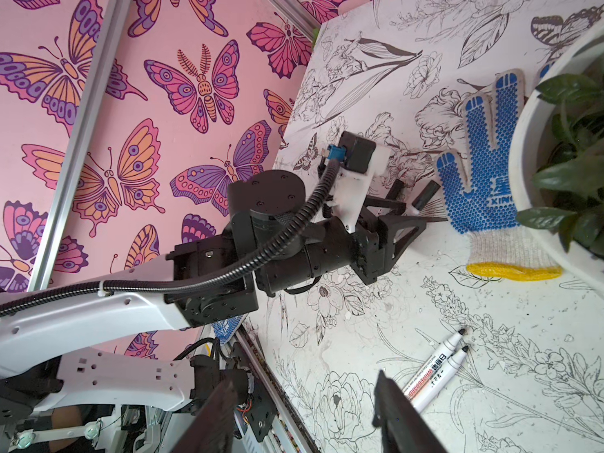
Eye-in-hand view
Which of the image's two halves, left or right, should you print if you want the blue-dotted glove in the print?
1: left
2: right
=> 2
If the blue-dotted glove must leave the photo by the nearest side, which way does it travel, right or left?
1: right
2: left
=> 1
